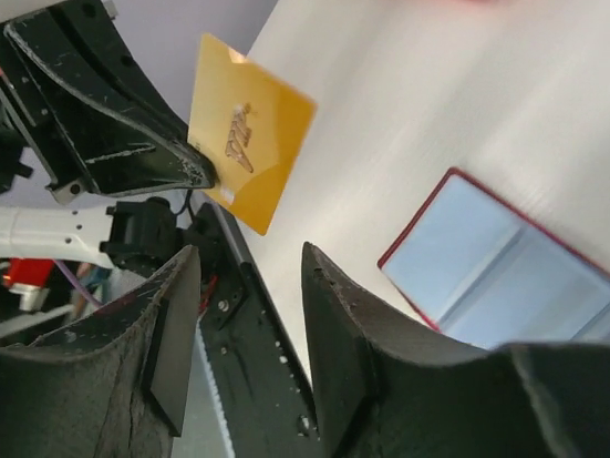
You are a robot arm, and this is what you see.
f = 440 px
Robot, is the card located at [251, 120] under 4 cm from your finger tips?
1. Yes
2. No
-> 2
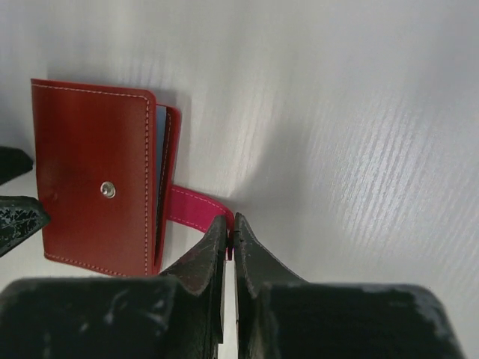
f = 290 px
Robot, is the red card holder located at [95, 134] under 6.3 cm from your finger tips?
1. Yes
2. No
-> 2
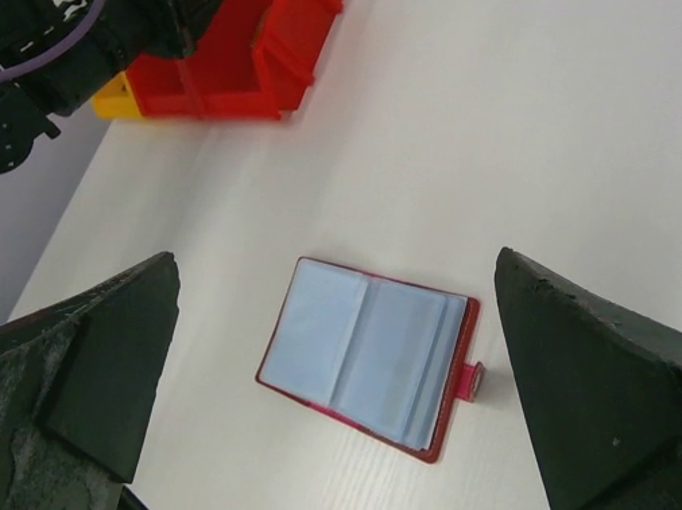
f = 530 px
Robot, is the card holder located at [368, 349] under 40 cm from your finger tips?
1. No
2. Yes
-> 2
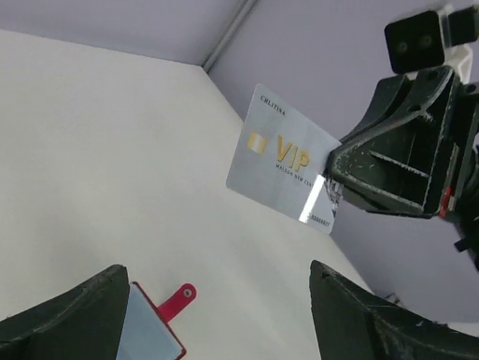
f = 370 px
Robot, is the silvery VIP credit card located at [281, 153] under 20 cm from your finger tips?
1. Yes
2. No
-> 1
